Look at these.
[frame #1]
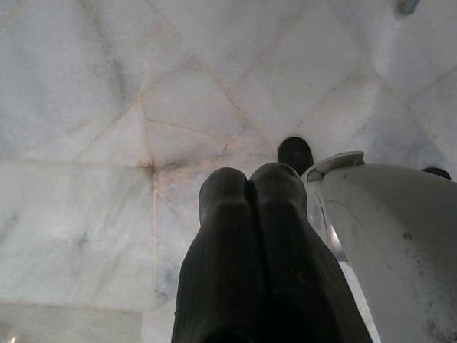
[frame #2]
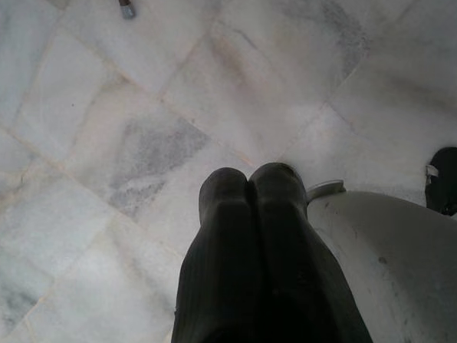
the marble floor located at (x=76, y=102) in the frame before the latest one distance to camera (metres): 0.635
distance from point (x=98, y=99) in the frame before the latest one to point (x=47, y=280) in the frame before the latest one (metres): 0.408
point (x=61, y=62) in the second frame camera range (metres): 0.647
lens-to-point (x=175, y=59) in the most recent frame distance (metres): 0.620
